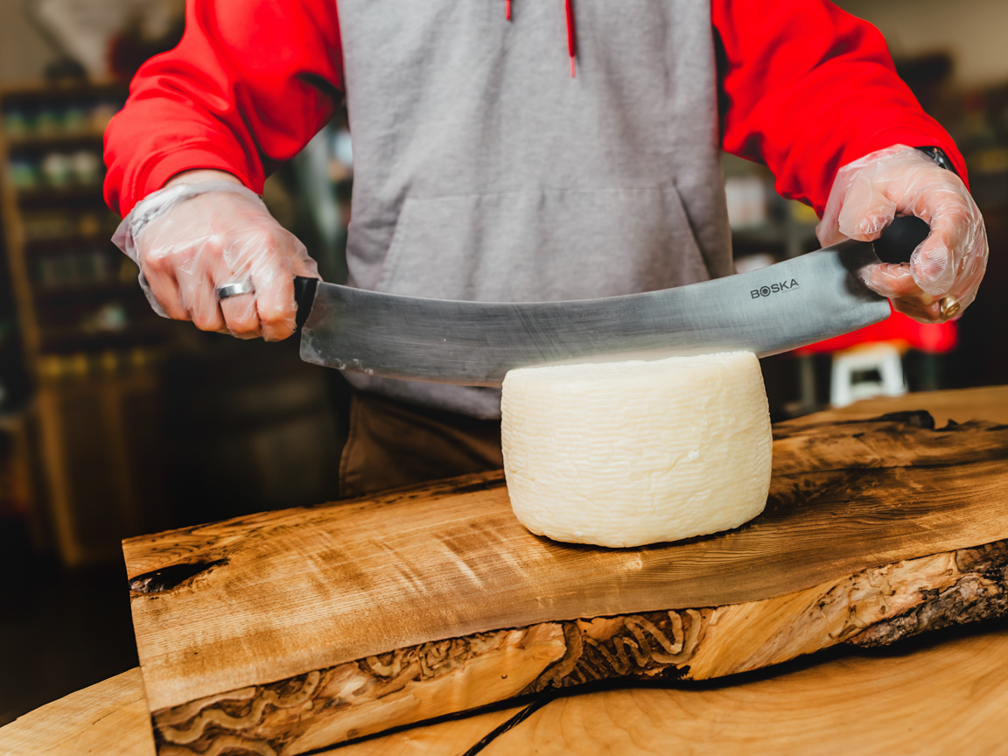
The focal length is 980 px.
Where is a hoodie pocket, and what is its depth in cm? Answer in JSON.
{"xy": [543, 245], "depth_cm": 76.7}
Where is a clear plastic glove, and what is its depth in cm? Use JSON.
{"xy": [214, 257], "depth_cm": 57.4}
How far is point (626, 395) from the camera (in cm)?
54.8
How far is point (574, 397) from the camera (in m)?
0.554
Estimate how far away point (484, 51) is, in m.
0.752
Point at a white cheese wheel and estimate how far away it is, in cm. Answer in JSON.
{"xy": [637, 447], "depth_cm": 55.3}
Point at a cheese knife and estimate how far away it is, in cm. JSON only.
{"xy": [598, 325], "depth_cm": 62.7}
